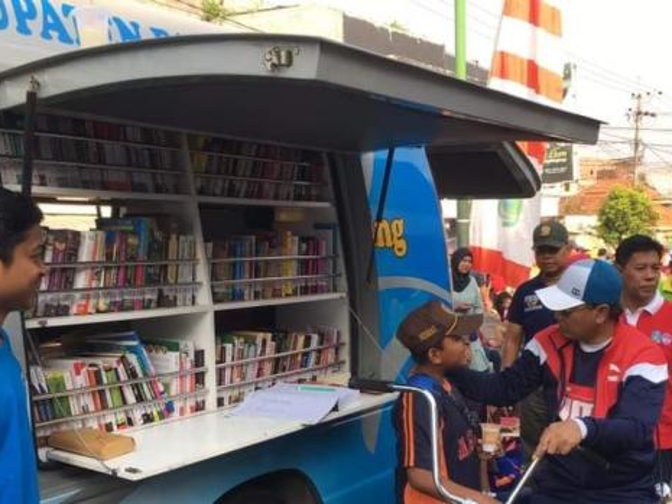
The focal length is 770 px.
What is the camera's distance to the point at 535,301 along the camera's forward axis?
4673mm

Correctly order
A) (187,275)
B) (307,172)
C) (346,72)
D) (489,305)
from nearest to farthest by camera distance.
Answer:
(346,72), (187,275), (307,172), (489,305)

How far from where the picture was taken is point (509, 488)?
3.81 m

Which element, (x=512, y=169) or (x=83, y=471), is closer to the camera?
(x=83, y=471)

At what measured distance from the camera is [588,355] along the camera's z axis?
8.93 ft

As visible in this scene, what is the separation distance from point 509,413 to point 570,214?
1910 inches

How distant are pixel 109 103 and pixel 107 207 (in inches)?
28.8

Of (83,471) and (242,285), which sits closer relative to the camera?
(83,471)

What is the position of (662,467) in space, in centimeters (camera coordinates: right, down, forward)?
(159, 105, 367)

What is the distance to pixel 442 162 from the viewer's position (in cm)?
476

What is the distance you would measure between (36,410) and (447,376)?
1.51m

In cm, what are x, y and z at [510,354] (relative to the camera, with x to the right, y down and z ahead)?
(112, 66, 489)

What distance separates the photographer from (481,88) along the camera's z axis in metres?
2.69

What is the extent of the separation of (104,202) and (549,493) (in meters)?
2.09

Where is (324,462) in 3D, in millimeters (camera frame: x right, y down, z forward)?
(-50, 947, 3487)

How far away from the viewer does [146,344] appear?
328 centimetres

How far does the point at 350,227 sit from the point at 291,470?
1.26 meters

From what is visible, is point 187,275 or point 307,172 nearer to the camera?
point 187,275

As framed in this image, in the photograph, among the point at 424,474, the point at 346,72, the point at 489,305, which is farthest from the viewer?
the point at 489,305

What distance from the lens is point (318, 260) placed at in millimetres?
3876

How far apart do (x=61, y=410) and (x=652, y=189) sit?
2328 inches

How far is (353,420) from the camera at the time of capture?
3620 millimetres

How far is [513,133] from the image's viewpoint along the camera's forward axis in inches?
132
